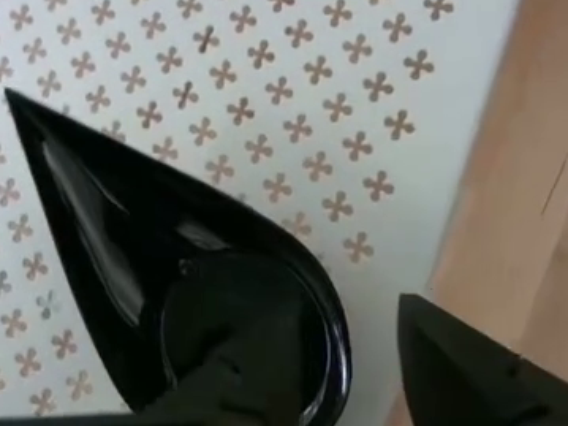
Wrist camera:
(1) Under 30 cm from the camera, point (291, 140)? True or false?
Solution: True.
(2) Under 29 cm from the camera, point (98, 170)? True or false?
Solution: True.
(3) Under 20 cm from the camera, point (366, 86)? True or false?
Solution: True.
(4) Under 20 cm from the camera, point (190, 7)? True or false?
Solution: True.
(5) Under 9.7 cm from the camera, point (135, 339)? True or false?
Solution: False.
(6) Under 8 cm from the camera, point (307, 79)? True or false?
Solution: False.
